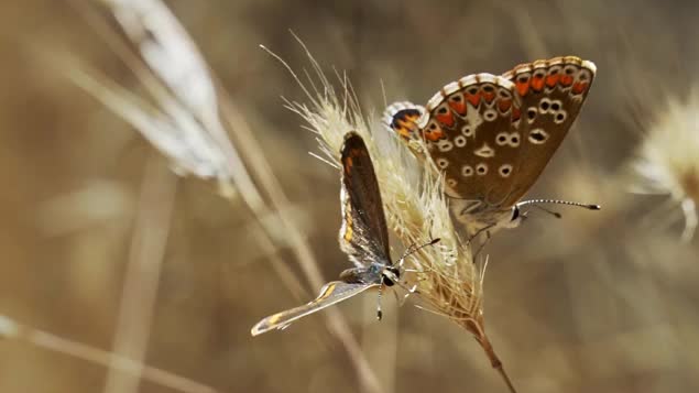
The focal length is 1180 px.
Tell me the actual length of the white feathery grass tuft at (405, 208). Tell me briefly.
Answer:
around 2.0 cm
Estimate how far from the lens the white feathery grass tuft at (405, 208) is. Tell me briefly.
Answer:
Close to 7.8 cm.
Looking at this photo, what's the depth of the fluffy seed head at (697, 159)? Tell me briefly.
Answer:
Depth: 9.3 cm.
